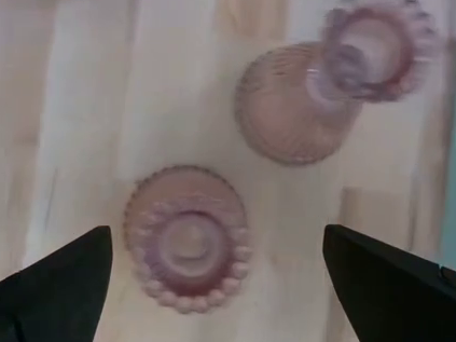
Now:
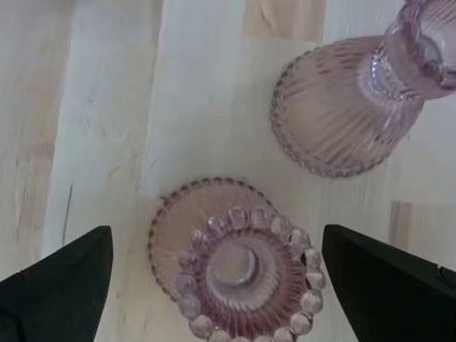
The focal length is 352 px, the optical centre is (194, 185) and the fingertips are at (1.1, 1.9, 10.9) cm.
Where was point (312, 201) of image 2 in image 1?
[272, 185]
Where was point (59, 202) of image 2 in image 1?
[45, 185]
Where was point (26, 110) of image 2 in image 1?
[13, 102]
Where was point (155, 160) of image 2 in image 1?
[130, 148]
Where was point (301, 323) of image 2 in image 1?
[230, 285]
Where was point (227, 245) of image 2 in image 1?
[181, 224]
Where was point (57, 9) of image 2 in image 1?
[41, 8]
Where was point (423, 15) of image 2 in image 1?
[345, 35]
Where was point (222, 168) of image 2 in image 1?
[191, 156]
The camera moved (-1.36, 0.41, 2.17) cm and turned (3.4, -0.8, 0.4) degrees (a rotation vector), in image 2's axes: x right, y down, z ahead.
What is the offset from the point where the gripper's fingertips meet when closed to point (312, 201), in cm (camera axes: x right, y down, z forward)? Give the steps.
Same point in image 1: (272, 185)
Lens distortion: small
Without the rotation = (272, 185) rotated by (-3.4, 0.8, -0.4) degrees = (277, 205)
Parallax in x = 277 - 312 = -35 px
Pixels from centre = 277 - 194 = 83 px
Depth = (focal length · move right - pixels from centre · move ahead) / parallax = (352 · (-1.36) - 83 · 2.17) / (-35) = (-478.72 - 180.11) / (-35) = -658.83 / (-35) = 18.8 cm
Right of the camera = (x - centre x) · depth / focal length = (312 - 194) · 18.8 / 352 = 6.3 cm
Down from the camera = (y - centre y) · depth / focal length = (201 - 185) · 18.8 / 352 = 0.9 cm
From the fingertips = (right, down, depth) - fingertips = (6.3, 0.9, 18.8) - (1.1, 1.9, 10.9) = (5.2, -1.0, 7.9) cm
Between the fingers? no
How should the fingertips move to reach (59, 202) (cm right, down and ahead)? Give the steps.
Same point in image 1: (45, 185)
Lens distortion: small
Without the rotation = (45, 185) rotated by (-3.4, 0.8, -0.4) degrees = (51, 207)
Parallax in x = 51 - 59 = -8 px, too small to triangulate
Depth ≈ 17.8 cm
Right of the camera = (x - centre x) · depth / focal length = (59 - 194) · 17.8 / 352 = -6.8 cm
Down from the camera = (y - centre y) · depth / focal length = (202 - 185) · 17.8 / 352 = 0.9 cm
From the fingertips = (right, down, depth) - fingertips = (-6.8, 0.9, 17.8) - (1.1, 1.9, 10.9) = (-7.9, -1.0, 6.9) cm
Between the fingers? no
